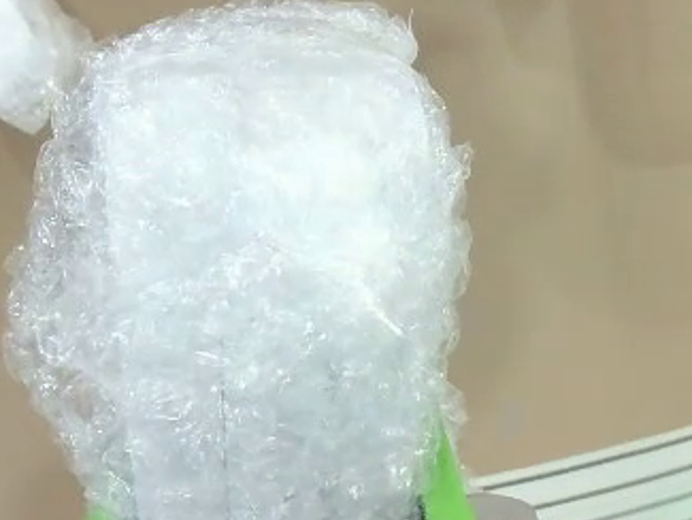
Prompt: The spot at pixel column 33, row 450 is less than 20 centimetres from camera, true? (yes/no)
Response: No.

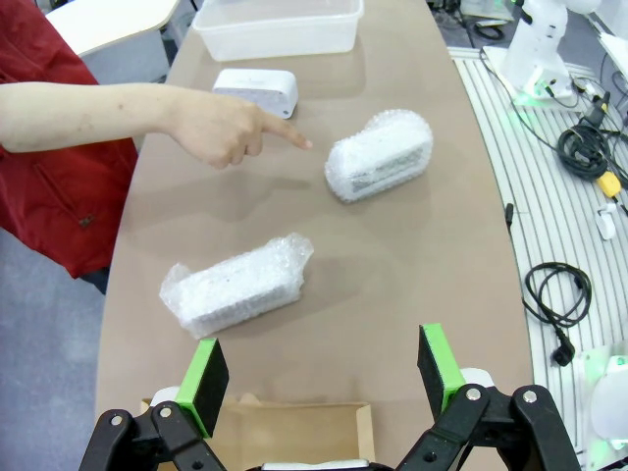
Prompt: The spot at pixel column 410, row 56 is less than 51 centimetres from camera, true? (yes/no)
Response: No.

